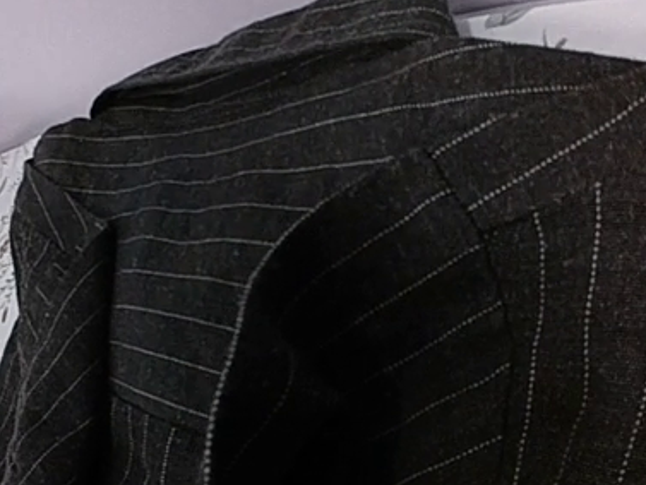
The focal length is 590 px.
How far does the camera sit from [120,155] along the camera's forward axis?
0.704 ft

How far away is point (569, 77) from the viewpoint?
10.7 centimetres

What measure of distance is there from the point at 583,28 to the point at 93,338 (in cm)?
16.9

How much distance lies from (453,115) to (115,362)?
12.2 centimetres

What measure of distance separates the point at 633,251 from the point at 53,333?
0.554ft

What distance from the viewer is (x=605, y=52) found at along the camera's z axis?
125 mm

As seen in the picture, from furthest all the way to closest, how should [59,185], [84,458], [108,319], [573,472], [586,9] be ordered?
[59,185] > [108,319] > [84,458] > [586,9] > [573,472]

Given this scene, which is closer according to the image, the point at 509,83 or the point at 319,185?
the point at 509,83

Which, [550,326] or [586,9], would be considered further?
[586,9]

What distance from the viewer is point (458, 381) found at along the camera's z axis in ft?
0.353

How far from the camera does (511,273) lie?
108mm

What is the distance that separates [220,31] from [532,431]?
0.199m

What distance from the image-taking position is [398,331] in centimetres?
11.5

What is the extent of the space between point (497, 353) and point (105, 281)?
0.440ft

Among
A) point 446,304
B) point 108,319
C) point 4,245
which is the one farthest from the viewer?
point 4,245

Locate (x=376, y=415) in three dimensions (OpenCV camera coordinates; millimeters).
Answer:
(11, 35, 114)

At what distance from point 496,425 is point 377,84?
0.086m

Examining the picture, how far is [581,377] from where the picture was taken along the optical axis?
0.304ft

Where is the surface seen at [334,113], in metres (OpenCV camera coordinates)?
(0.003, -0.033, 0.149)

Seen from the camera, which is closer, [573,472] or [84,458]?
[573,472]

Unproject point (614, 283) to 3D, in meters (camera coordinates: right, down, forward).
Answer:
(0.052, 0.006, 0.095)

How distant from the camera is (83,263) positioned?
0.191m

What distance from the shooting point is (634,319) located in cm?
9.0
